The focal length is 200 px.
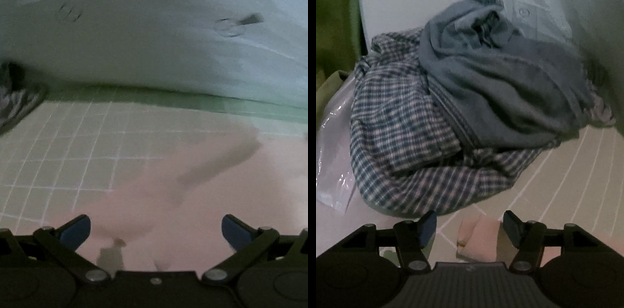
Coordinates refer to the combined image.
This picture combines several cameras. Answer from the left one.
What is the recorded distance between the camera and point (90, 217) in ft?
0.617

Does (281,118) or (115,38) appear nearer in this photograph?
(115,38)

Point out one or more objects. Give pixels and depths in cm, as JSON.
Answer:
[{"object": "pink garment", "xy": [249, 194], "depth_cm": 18.5}]

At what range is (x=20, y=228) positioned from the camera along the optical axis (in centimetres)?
18.4

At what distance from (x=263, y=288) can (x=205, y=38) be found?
226 millimetres

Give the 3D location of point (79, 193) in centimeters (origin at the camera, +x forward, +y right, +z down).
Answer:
(20.8, -8.1, 4.2)

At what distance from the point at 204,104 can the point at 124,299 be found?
27.8cm

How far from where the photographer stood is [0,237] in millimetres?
65

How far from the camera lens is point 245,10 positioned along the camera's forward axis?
149 millimetres

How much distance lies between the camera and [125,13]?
181 mm

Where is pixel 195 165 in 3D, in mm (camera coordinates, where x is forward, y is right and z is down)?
(217, 45, 13)

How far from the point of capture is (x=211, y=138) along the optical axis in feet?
0.790

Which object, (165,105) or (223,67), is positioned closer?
(223,67)

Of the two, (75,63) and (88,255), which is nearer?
(88,255)

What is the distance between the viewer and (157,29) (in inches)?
7.75

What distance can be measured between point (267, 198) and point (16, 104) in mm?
449

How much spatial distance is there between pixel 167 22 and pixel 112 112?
6.02 inches

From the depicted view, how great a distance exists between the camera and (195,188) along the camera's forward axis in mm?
199
